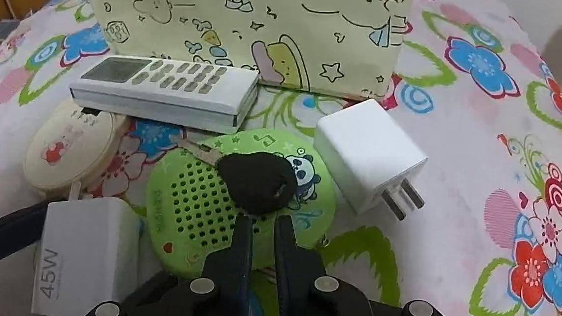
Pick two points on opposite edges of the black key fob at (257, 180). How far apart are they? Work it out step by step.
True size: about 3.1 cm
Endpoints: (229, 194), (291, 164)
Apparent size = sqrt((291 - 229)^2 + (194 - 164)^2) = 69 px
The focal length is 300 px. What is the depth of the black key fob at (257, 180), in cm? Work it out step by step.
Distance from the camera = focal length * true size / apparent size = 300 * 3.1 / 69 = 13.5 cm
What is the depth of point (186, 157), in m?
0.153
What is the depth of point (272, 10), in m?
0.143
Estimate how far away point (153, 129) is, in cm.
17.9
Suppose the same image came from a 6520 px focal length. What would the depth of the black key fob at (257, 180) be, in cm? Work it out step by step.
Distance from the camera = focal length * true size / apparent size = 6520 * 3.1 / 69 = 292.9 cm
